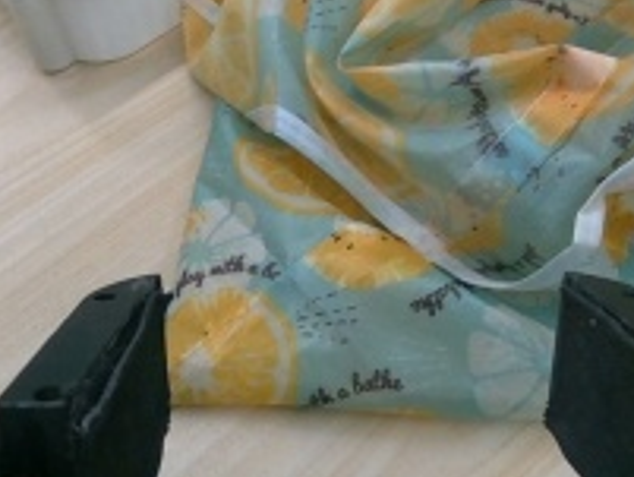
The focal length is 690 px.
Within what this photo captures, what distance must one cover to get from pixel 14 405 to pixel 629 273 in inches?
6.17

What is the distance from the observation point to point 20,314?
203 mm

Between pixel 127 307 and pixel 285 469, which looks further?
pixel 285 469

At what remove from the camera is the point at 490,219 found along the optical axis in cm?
17.7

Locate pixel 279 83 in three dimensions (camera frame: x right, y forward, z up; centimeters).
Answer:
(-1.1, 19.3, 4.3)

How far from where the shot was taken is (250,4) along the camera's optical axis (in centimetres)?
20.5

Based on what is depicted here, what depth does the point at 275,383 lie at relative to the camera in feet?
0.59

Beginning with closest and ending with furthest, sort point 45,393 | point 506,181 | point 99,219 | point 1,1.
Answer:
point 45,393 → point 506,181 → point 99,219 → point 1,1

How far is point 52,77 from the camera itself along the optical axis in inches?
10.02

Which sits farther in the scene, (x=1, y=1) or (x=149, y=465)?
(x=1, y=1)

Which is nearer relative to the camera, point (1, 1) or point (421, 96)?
point (421, 96)

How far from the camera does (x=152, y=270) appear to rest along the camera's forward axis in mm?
211

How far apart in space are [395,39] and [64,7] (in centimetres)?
11.6

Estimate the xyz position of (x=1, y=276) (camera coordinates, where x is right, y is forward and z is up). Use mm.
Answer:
(-98, 210, -12)

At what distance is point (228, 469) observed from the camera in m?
0.18

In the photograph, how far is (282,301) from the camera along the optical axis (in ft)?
0.60

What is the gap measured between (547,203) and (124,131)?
0.480ft

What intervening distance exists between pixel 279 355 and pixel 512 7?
0.561 ft

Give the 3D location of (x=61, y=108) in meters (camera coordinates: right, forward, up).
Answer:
(-0.092, 0.246, 0.046)

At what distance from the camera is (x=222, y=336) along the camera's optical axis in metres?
0.18

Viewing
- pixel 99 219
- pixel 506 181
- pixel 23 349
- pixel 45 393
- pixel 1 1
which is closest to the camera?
pixel 45 393

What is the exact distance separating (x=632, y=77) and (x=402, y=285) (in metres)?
0.07
